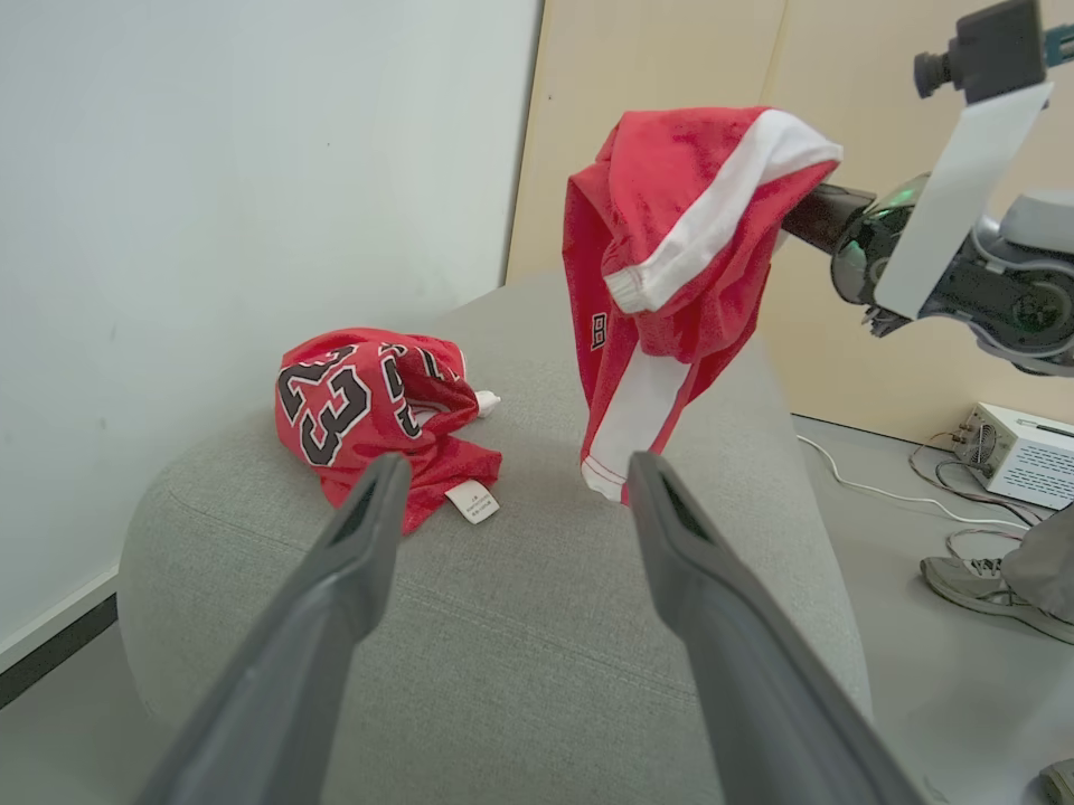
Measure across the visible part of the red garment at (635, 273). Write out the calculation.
Physical size ≈ 10.2 cm
Edge pixels: (564, 238), (751, 332)
Size in the image = sqrt((751 - 564)^2 + (332 - 238)^2) = 209 px
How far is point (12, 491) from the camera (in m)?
0.49
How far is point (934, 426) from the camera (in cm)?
144.3
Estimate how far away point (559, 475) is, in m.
0.42
